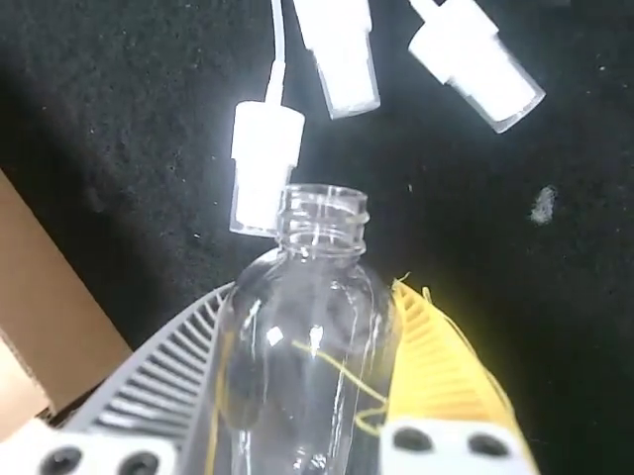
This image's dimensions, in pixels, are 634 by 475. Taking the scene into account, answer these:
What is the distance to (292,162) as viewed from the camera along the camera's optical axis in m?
0.160

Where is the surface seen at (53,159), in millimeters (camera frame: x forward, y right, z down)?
(182, -101, -29)

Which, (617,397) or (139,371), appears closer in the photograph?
(139,371)

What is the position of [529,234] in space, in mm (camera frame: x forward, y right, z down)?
(159, 79, 1)

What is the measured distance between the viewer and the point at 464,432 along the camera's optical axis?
0.075m

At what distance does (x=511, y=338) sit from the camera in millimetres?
159

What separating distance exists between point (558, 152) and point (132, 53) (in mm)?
164

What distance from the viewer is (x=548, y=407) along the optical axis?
158 mm

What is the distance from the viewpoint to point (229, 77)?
0.173m

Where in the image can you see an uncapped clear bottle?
[302,377]

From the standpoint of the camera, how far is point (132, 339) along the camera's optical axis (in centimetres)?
17.8

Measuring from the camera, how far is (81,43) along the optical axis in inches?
7.16

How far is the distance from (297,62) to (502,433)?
0.460ft

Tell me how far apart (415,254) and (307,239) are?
70 millimetres

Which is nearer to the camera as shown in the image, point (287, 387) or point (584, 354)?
point (287, 387)

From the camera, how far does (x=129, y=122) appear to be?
178mm

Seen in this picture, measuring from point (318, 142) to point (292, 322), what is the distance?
0.088 metres
